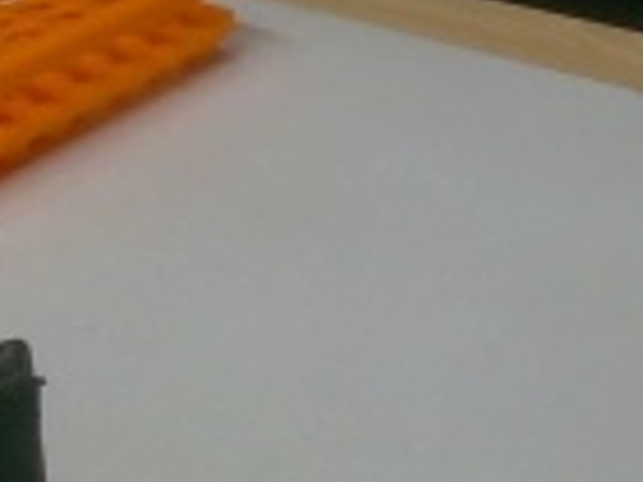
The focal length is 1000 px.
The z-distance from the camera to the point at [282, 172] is 0.42 metres.
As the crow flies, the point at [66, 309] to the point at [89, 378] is 0.04 metres.
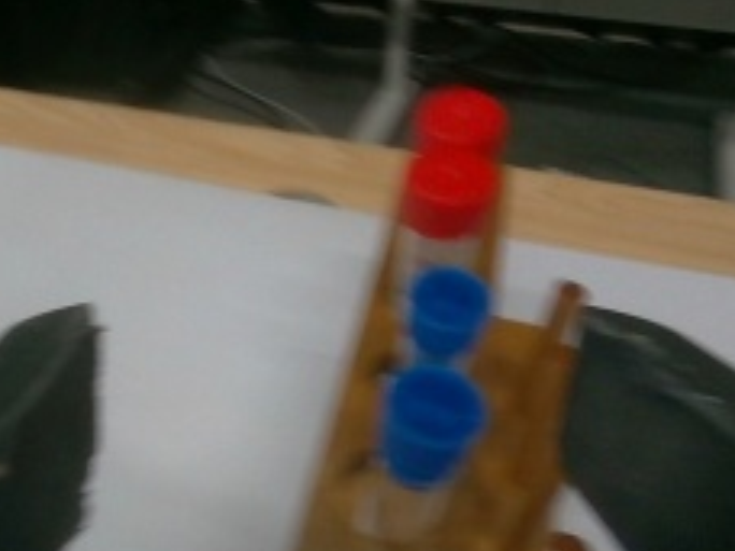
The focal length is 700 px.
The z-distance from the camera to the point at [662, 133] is 1.71 metres.
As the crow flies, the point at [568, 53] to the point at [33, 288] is 1.92 metres.
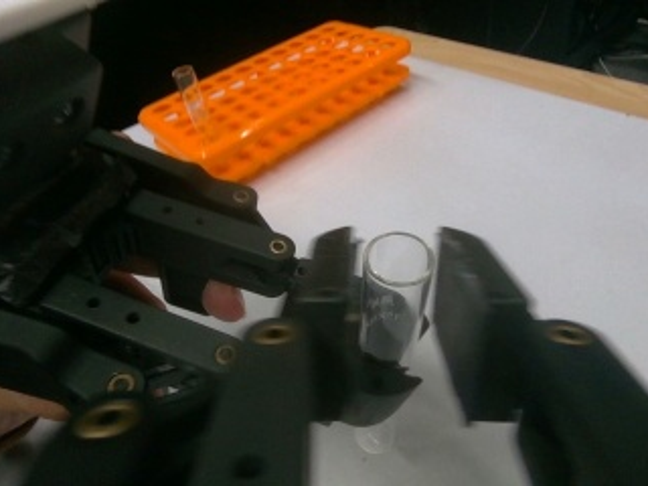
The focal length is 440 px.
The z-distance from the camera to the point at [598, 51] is 1.60 metres.
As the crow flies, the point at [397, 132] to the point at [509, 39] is 1.29 metres.
